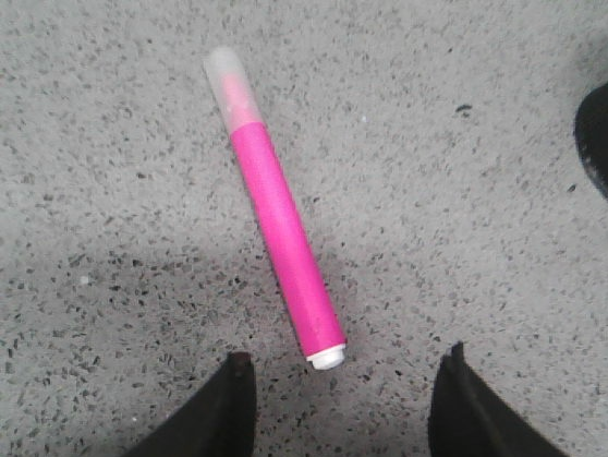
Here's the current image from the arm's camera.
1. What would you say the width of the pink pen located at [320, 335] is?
1.5 centimeters
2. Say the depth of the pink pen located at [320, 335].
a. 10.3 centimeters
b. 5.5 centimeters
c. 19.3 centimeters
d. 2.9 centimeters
c.
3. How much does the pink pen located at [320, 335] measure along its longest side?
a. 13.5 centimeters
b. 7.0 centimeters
a.
